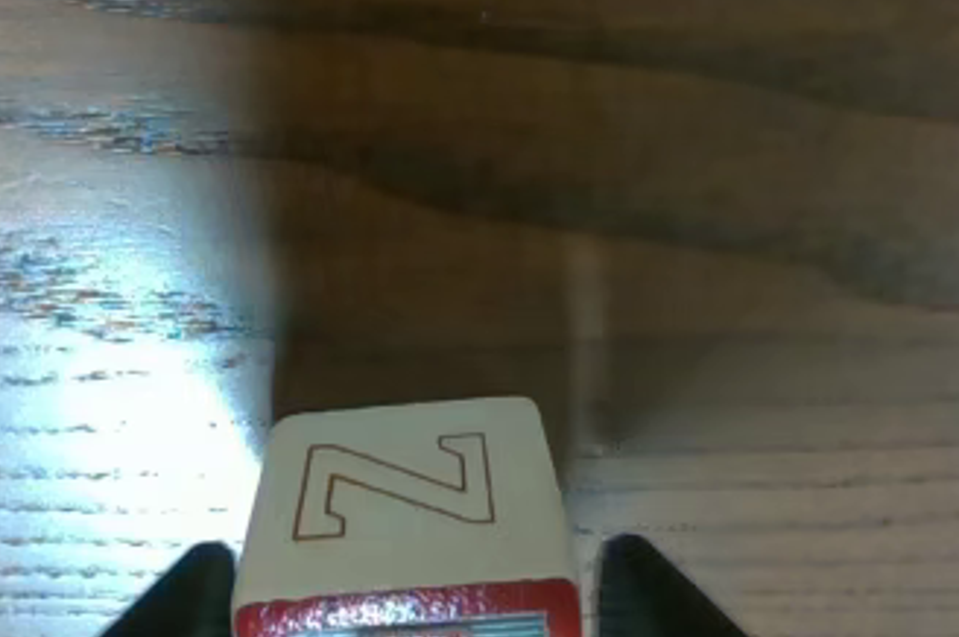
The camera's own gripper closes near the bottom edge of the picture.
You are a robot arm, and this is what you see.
1. How far is the fingertip position from the red-and-white block, in cm?
1.7 centimeters
